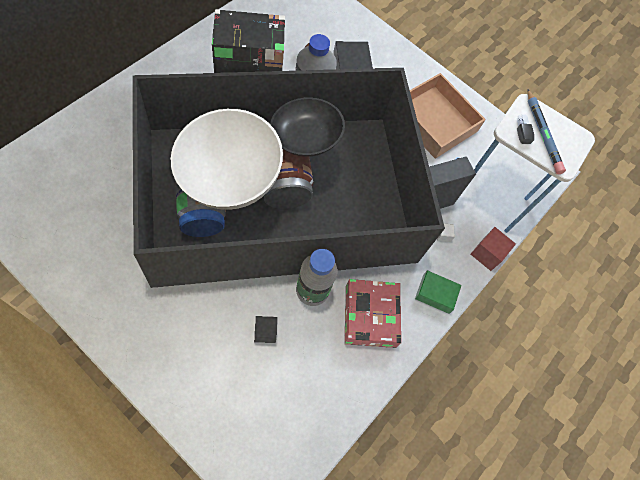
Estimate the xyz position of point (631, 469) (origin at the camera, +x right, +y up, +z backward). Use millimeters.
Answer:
(801, -590, -1377)

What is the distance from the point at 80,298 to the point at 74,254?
0.065 meters

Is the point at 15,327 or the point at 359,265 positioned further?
the point at 15,327

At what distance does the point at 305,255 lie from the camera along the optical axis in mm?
697

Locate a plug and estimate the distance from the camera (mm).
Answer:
[525, 130], 676 mm

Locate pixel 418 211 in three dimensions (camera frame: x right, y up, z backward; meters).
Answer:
(0.138, 0.040, -0.753)

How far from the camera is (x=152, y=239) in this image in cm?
74.0

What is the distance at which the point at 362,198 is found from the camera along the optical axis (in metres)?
0.818

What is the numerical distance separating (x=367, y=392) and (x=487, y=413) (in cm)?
82.1

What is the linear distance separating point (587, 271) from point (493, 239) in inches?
39.08

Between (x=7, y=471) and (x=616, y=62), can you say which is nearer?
(x=7, y=471)

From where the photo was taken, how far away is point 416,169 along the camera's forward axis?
2.452 feet

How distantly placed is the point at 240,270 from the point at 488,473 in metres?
0.974

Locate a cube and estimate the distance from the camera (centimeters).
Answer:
(493,249), 76.8 centimeters

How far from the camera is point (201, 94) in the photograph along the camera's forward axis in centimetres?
76.4

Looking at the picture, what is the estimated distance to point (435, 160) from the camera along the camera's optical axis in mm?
867

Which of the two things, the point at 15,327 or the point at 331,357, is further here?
the point at 15,327

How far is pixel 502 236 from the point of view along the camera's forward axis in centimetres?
77.9

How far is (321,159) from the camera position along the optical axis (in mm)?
838
